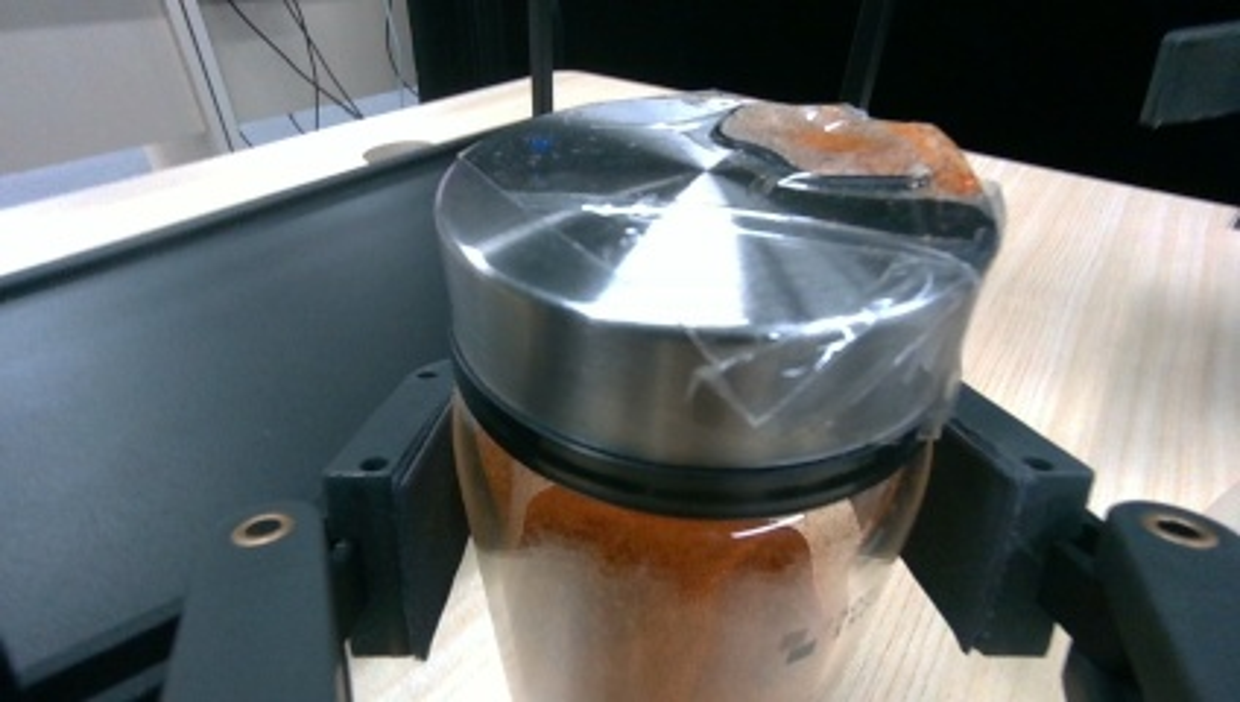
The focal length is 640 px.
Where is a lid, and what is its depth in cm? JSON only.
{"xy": [717, 253], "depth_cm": 6.0}
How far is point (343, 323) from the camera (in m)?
0.283
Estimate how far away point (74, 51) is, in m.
1.180
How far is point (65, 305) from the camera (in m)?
0.295
